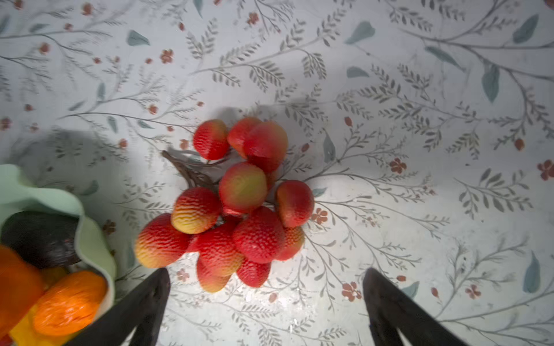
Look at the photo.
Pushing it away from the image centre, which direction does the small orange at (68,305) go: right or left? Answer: Left.
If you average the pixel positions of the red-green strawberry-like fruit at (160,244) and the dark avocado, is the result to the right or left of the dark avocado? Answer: Right.
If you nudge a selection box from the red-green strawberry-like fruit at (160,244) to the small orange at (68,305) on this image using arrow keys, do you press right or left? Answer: Left.
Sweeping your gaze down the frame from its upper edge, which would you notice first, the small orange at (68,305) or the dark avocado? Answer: The dark avocado.
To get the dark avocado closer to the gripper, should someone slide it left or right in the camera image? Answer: Right.
